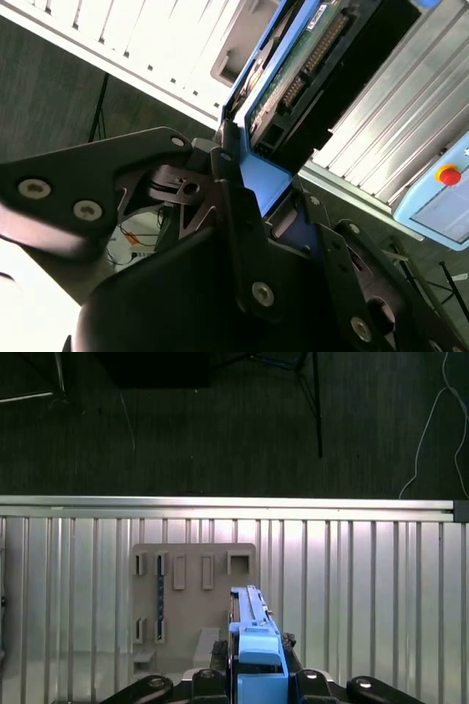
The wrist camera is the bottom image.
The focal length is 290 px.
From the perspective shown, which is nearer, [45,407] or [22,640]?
[22,640]

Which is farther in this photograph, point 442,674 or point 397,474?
point 397,474

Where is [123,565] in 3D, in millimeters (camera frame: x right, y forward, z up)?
(-188, 490, -58)

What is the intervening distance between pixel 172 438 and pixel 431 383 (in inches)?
46.99

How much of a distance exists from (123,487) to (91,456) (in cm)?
20.1

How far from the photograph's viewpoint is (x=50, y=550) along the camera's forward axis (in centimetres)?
48.8

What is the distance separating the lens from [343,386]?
1.282 metres

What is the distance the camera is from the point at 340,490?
1.278 metres

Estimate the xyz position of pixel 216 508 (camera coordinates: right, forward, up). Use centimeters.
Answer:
(-3.0, 49.2, 4.0)

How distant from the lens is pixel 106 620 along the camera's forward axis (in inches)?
19.24

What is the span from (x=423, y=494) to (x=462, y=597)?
95.1 centimetres

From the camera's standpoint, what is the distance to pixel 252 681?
0.116 meters

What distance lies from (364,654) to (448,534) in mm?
253

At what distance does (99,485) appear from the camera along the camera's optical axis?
4.248 ft

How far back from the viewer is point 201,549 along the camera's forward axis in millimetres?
482

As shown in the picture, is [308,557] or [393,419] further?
[393,419]

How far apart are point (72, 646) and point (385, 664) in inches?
21.16

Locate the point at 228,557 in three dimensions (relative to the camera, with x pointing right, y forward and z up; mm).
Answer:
(-10, 456, -41)

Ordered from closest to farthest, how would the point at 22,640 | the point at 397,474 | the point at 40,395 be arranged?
the point at 22,640 → the point at 40,395 → the point at 397,474

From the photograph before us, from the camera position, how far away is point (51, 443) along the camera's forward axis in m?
1.295

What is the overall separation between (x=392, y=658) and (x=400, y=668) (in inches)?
0.83

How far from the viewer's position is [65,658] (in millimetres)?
487

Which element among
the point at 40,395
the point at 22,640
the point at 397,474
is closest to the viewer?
the point at 22,640
